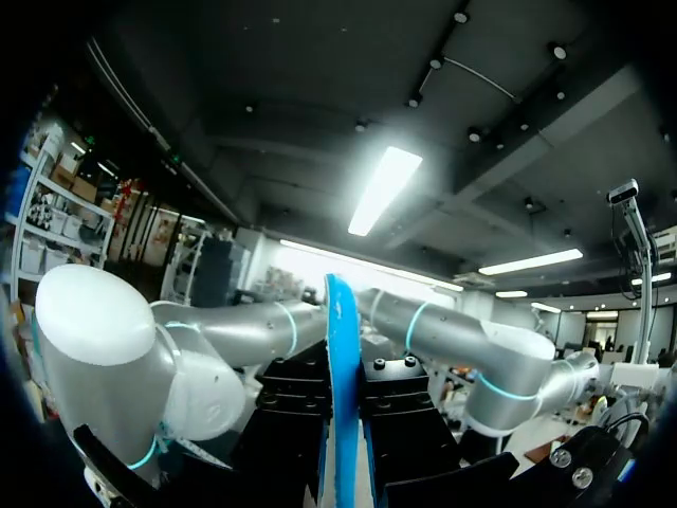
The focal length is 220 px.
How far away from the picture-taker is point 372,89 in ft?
5.151

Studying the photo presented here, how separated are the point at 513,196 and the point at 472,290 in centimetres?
309.7

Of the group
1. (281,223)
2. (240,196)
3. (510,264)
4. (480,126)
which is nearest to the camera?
(480,126)

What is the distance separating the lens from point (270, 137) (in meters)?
2.269

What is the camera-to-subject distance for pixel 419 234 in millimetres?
3796

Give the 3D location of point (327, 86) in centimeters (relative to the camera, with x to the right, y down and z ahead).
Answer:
(-16.5, -164.0, 164.1)

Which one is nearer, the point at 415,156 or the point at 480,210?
the point at 415,156

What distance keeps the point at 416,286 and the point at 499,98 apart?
13.666 feet

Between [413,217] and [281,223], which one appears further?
[281,223]

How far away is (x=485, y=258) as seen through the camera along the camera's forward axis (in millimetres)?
3884

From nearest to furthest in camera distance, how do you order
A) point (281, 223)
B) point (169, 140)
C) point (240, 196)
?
point (169, 140), point (240, 196), point (281, 223)

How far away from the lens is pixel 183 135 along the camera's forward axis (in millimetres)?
2022

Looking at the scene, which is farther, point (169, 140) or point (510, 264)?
point (510, 264)

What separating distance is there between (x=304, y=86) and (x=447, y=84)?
52.38 inches

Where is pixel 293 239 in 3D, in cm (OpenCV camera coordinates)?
(-108.1, -43.0, 463.4)

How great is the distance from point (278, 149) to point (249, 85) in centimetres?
92.0

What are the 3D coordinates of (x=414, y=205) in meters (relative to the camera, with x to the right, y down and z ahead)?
(1.017, -0.796, 3.115)

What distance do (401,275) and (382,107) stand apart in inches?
144.65

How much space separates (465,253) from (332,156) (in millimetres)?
3185

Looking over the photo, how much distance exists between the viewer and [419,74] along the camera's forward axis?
1.261m

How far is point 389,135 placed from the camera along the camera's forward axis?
2.110m

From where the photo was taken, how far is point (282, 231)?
456.1 centimetres

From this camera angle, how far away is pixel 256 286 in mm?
4592
